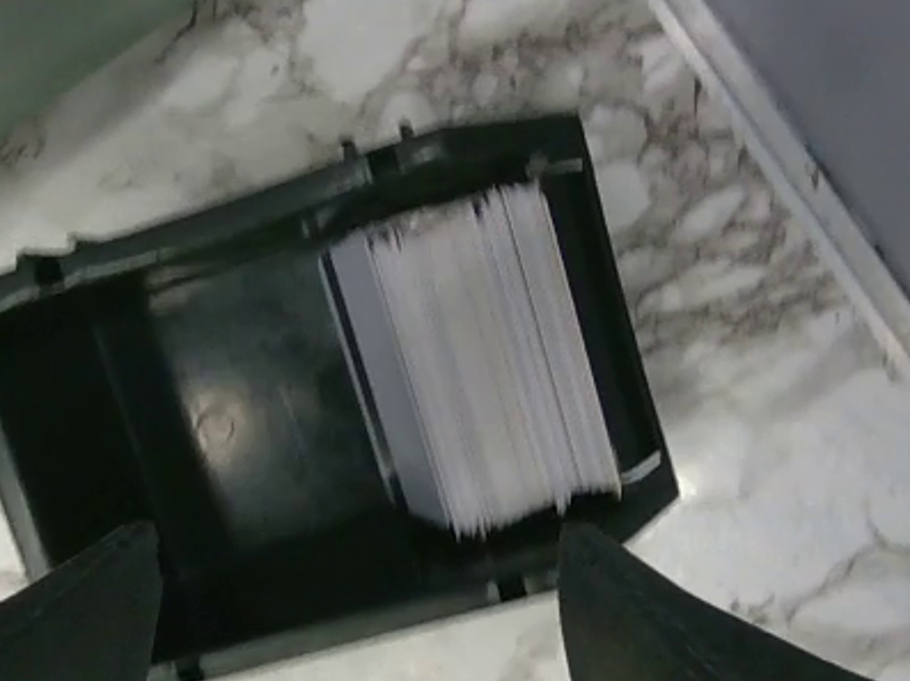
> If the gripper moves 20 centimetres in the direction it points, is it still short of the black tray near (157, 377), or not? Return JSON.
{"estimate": false}
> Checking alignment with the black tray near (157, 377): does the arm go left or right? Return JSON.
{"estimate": "left"}
